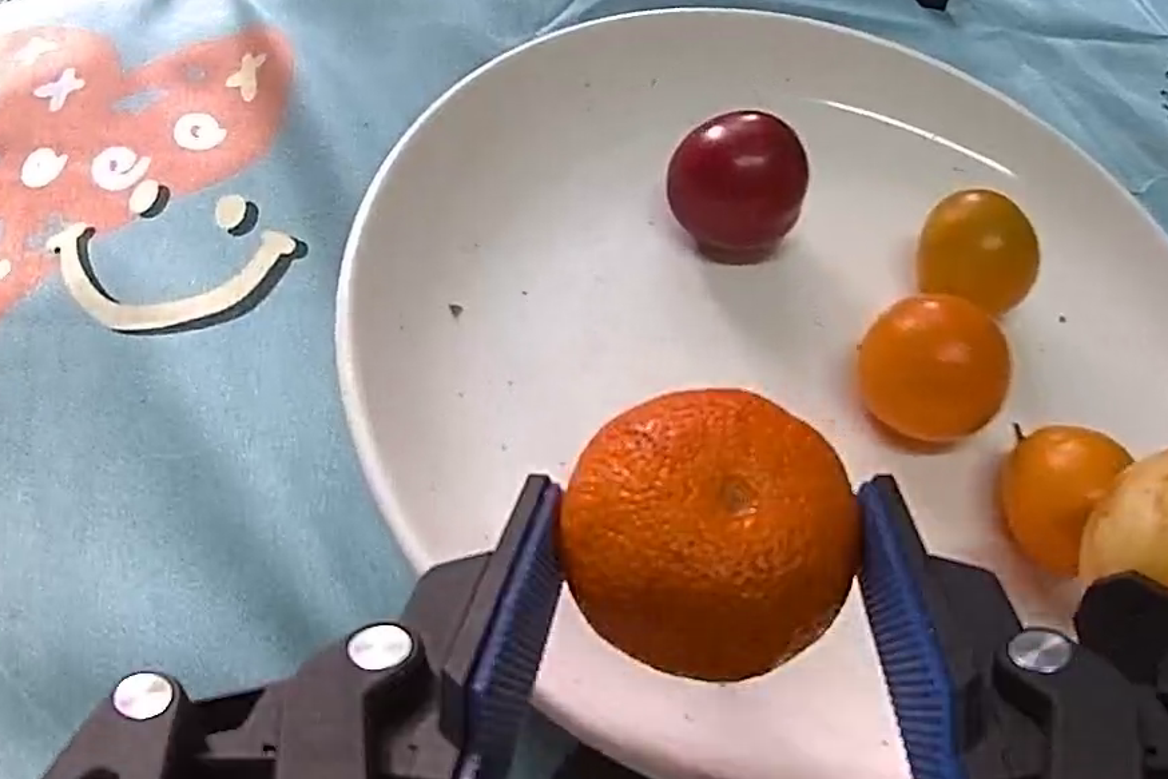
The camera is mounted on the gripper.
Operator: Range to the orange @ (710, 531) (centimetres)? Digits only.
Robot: 10.3
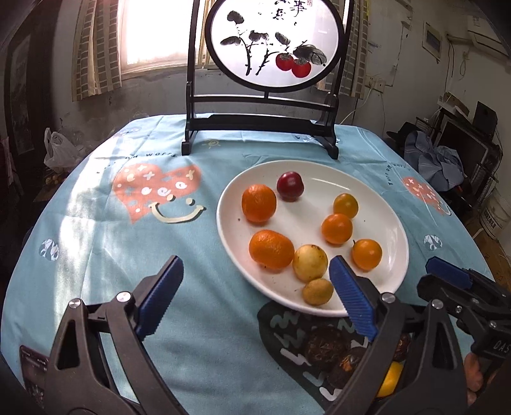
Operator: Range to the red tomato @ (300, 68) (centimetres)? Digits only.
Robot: 35.0
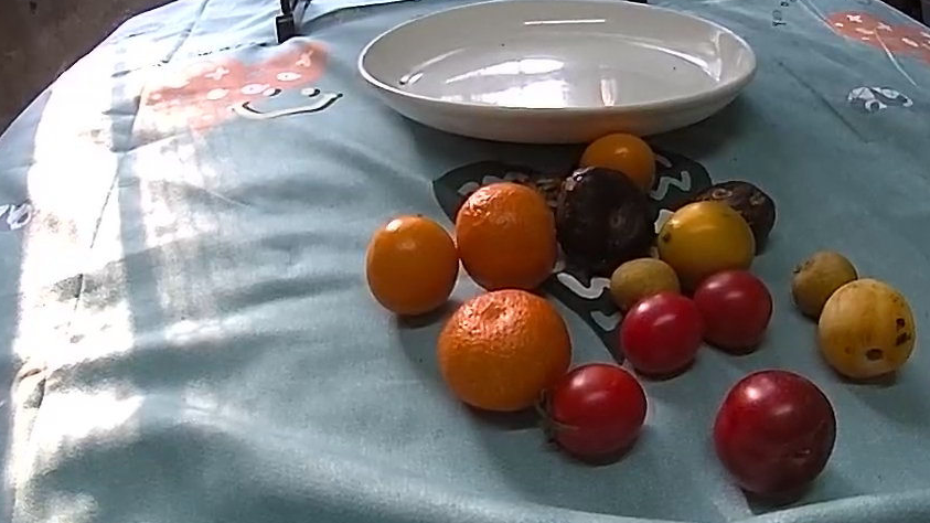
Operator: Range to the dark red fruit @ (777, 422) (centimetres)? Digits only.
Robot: 19.0
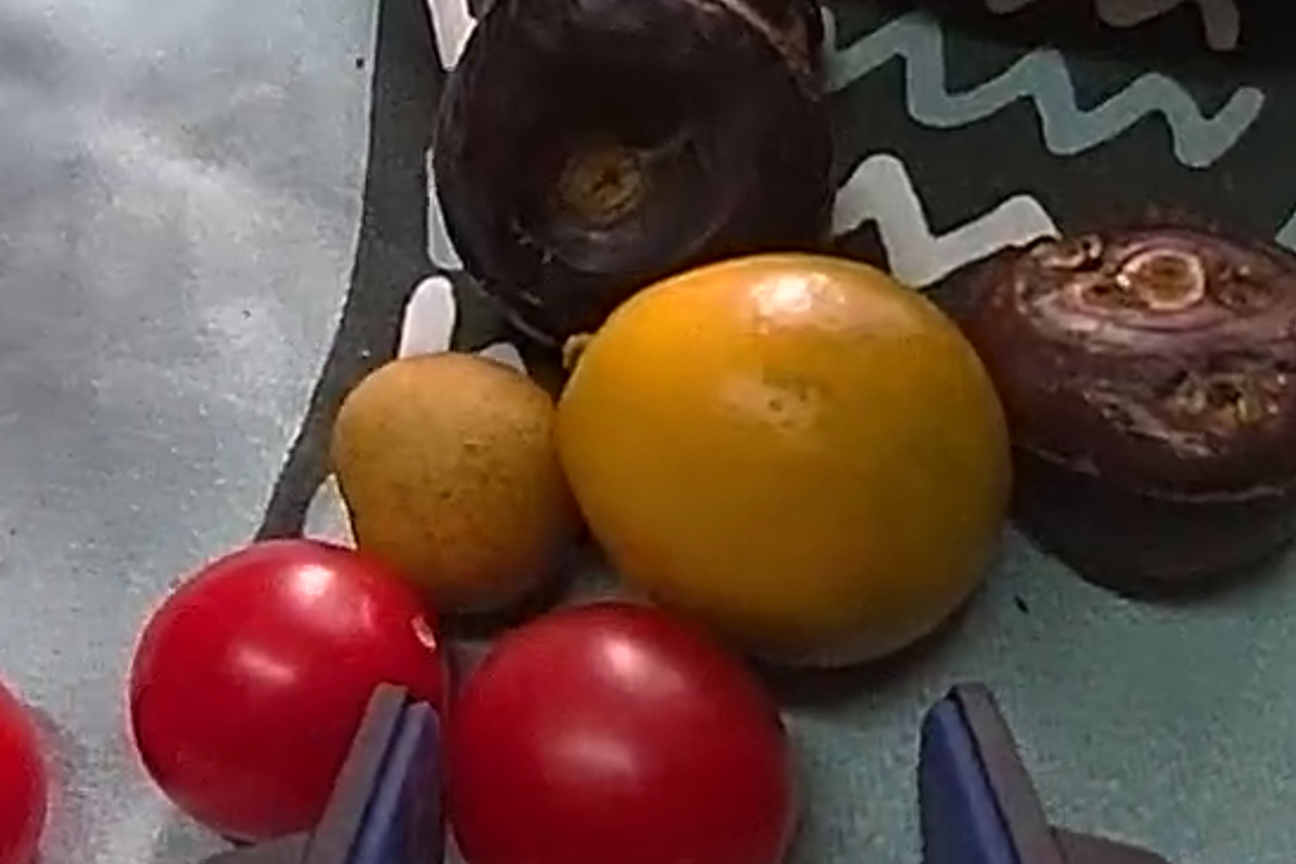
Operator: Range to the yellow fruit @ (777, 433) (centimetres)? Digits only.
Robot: 12.4
